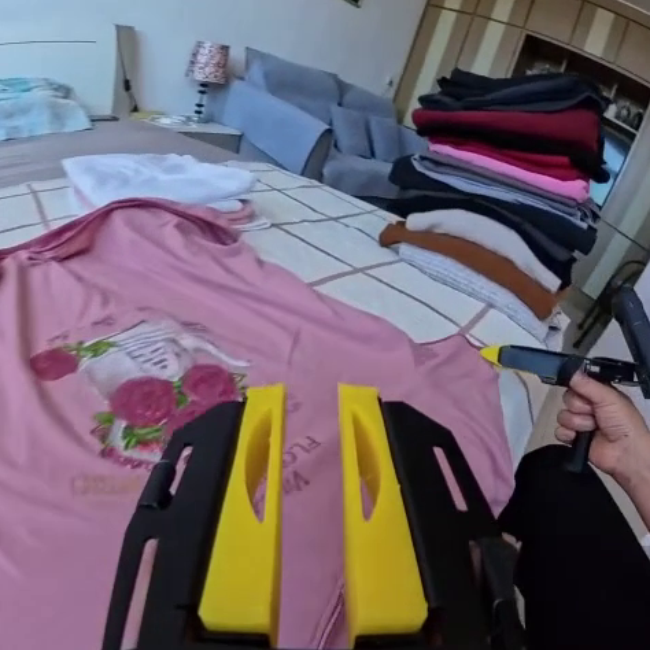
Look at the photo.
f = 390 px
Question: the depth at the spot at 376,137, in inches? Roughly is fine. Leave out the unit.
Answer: 124

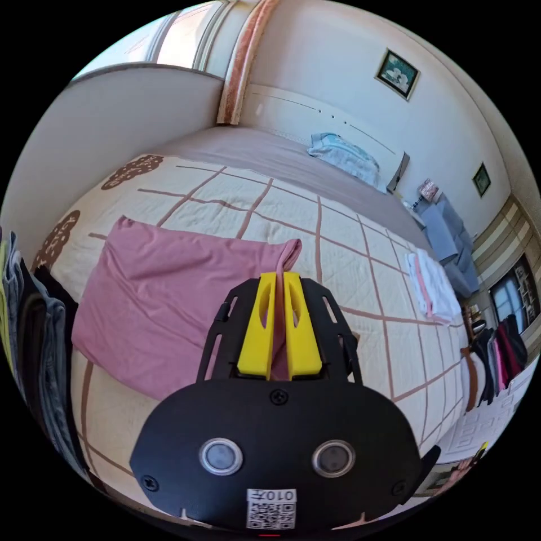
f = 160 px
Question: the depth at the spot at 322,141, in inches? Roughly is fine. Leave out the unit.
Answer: 45

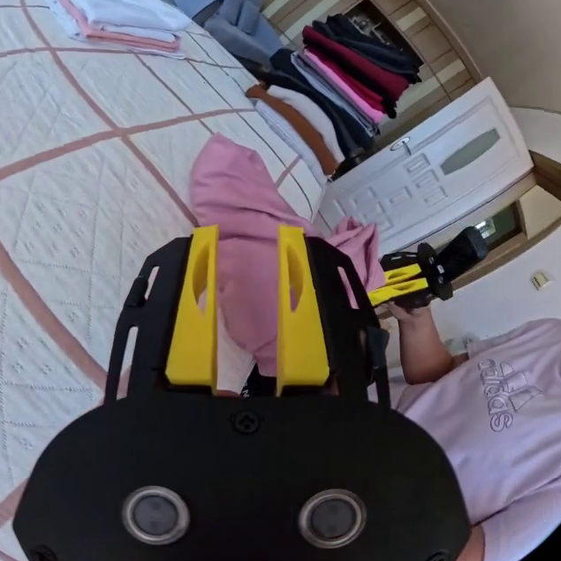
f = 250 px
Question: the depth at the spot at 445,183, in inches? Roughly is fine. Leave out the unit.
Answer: 77

